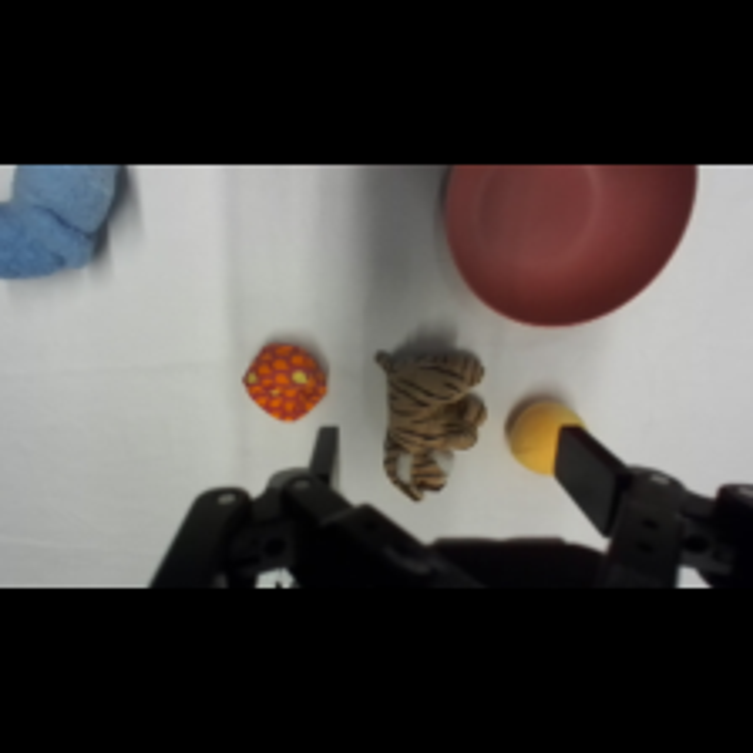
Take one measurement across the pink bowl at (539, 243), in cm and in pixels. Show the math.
Actual size ≈ 16.0 cm
Opposite edges: (452, 245), (677, 245)
Apparent size = 677 - 452 = 225 px
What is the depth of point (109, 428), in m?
0.42
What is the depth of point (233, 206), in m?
0.35
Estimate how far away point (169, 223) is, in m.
0.35
